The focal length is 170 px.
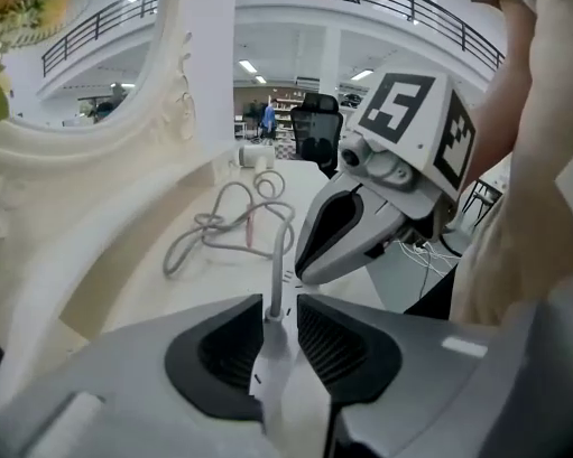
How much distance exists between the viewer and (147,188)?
0.194 metres

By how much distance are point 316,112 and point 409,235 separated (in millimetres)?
1581

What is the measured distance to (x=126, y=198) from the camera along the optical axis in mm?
170

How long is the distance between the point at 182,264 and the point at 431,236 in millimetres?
282

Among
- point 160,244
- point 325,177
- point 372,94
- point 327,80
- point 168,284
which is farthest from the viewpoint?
point 327,80

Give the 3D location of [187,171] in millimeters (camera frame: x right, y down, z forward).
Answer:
(-171, -97, 256)

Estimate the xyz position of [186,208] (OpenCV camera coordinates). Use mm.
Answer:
(-208, -39, 319)

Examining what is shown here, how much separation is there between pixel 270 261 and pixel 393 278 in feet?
4.506

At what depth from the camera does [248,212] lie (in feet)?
0.973

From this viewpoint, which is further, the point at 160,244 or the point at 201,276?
the point at 160,244

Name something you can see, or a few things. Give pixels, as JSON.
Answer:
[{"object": "white power strip", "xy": [284, 394]}, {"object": "grey plug", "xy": [275, 335]}]

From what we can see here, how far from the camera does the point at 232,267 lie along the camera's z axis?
218mm

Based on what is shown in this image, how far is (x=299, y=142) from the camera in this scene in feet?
4.734

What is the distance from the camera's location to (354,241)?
12.8 cm

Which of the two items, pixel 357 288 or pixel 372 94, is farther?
pixel 357 288

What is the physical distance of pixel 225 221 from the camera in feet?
0.956

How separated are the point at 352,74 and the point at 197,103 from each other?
4893mm

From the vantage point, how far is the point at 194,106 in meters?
0.387
